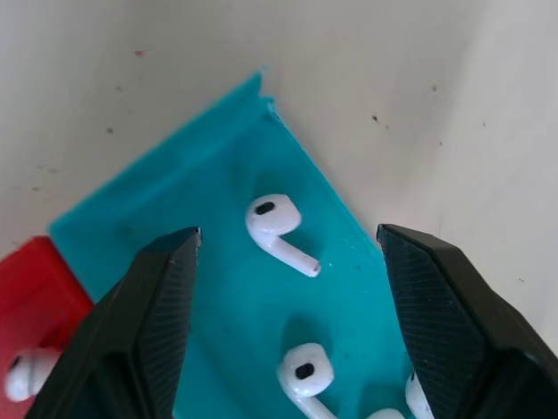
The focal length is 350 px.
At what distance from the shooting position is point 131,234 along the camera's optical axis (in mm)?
128

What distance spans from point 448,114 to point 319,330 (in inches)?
3.86

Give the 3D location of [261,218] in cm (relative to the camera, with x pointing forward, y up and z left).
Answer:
(11.9, -0.3, 0.6)

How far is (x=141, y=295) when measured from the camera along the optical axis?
2.60 inches

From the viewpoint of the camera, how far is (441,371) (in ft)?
0.23

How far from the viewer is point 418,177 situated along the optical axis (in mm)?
138

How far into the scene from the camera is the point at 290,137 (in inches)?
5.28

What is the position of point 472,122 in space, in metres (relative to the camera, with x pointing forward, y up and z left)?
(0.138, 0.034, -0.076)

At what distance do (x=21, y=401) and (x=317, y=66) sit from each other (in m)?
0.16

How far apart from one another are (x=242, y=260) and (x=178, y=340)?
2.28 inches

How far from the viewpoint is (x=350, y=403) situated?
13.2cm

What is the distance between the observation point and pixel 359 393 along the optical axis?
0.435 feet

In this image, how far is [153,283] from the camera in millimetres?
69

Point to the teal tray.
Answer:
(207, 288)

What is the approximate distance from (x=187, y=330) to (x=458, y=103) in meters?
0.13
